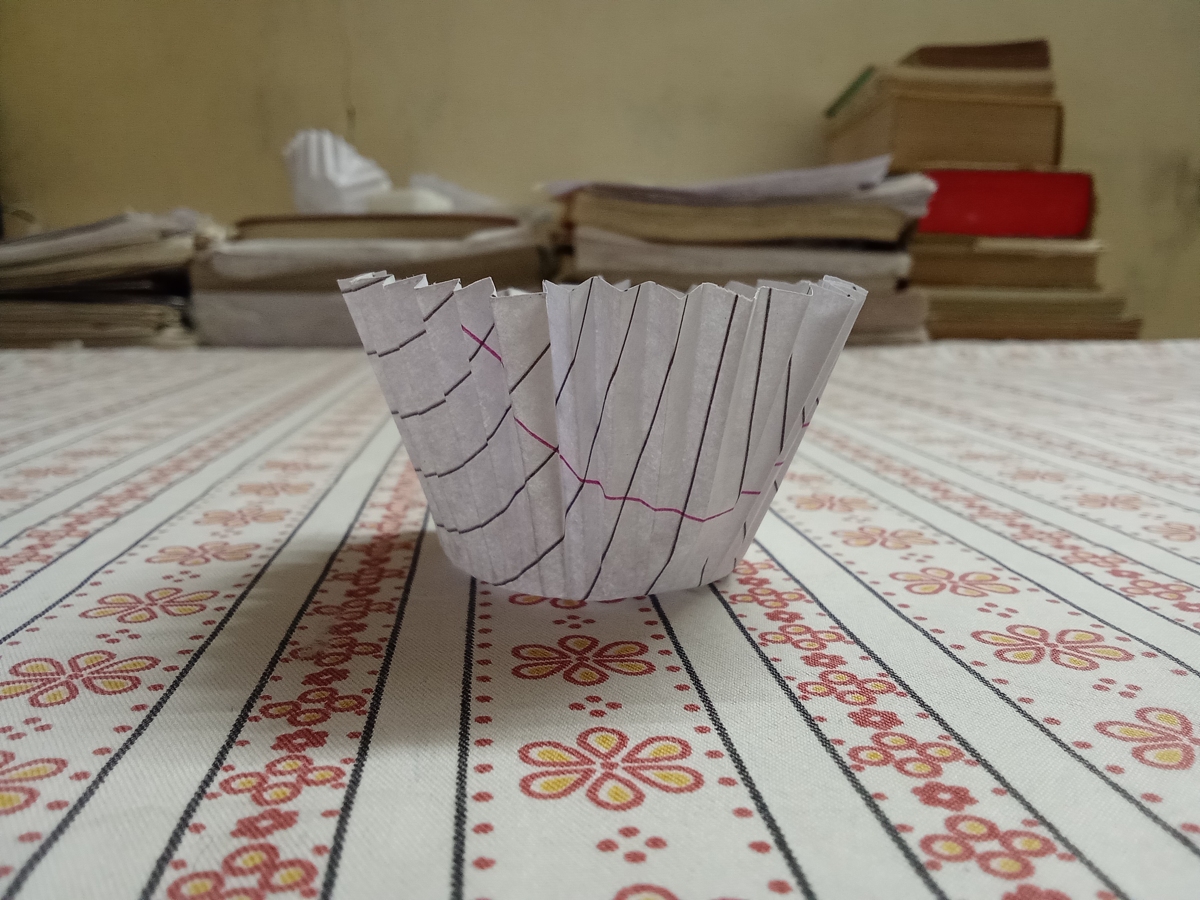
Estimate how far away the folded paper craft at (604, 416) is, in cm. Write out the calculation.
Endpoints: (339, 286), (866, 296)
Physical size ~ 7.3 cm
Apparent size = sqrt((866 - 339)**2 + (296 - 286)**2) = 527 px
Focal length ~ 970 px
Depth = focal length * physical size / apparent size = 970 * 7.3 / 527 = 13.4 cm
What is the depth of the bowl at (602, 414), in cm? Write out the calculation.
Endpoints: (339, 287), (865, 293)
Physical size ~ 7.3 cm
Apparent size = sqrt((865 - 339)**2 + (293 - 287)**2) = 526 px
Depth = focal length * physical size / apparent size = 970 * 7.3 / 526 = 13.5 cm
